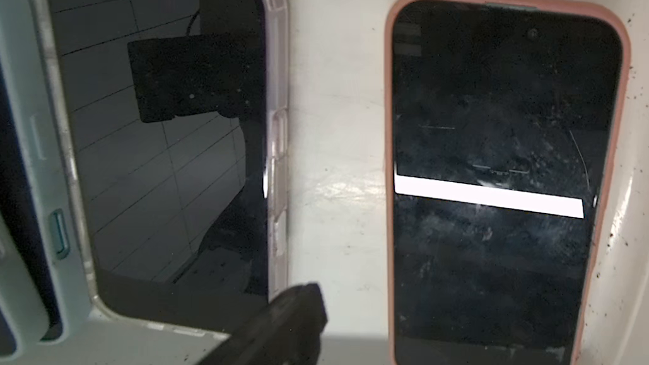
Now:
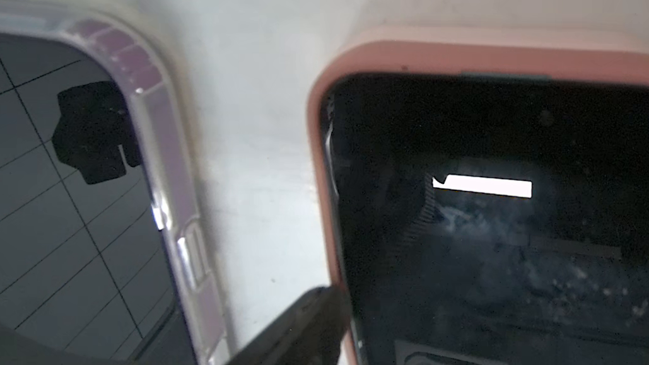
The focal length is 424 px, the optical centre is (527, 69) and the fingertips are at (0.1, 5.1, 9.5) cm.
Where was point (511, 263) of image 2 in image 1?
[505, 137]
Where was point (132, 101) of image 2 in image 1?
[267, 15]
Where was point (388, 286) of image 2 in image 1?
[419, 156]
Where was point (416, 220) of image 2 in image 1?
[444, 105]
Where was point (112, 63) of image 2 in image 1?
out of view
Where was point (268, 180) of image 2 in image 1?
[336, 88]
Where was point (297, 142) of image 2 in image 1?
[361, 60]
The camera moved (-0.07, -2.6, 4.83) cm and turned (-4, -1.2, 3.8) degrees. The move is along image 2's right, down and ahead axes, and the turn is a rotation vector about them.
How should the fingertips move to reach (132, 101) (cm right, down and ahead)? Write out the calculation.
Match in image 1: (267, 15)
Lens distortion: small
Without the rotation = (267, 15) rotated by (4, 1.2, -3.8) degrees = (273, 3)
Shift in x = 273 - 132 = 141 px
Pixels from centre = 273 - 527 = -254 px
Depth = (focal length * move right - pixels from centre * move ahead) / shift = (424 * (-0.07) - (-254) * 4.83) / 141 = (-29.68 - (-1226.82)) / 141 = 1197.14 / 141 = 8.5 cm
Right of the camera = (x - centre x) * depth / focal length = (132 - 527) * 8.5 / 424 = -7.9 cm
Down from the camera = (y - centre y) * depth / focal length = (101 - 69) * 8.5 / 424 = 0.6 cm
From the fingertips = (right, down, depth) - fingertips = (-7.9, 0.6, 8.5) - (0.1, 5.1, 9.5) = (-8.0, -4.5, -1.0) cm
Between the fingers? no
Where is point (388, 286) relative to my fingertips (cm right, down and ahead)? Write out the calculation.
Match in image 1: (419, 156)
Lens distortion: small
Without the rotation = (419, 156) rotated by (4, 1.2, -3.8) degrees = (435, 132)
Shift in y = 132 - 286 = -154 px
Pixels from centre = 132 - 69 = 63 px
Depth = (focal length * move down - pixels from centre * move ahead) / shift = (424 * (-2.6) - 63 * 4.83) / (-154) = (-1102.4 - 304.29) / (-154) = -1406.69 / (-154) = 9.1 cm
Right of the camera ≈ -3.0 cm
Down from the camera ≈ 4.3 cm
From the fingertips = (right, down, depth) - fingertips = (-3.0, 4.3, 9.1) - (0.1, 5.1, 9.5) = (-3.1, -0.8, -0.4) cm
Between the fingers? maybe
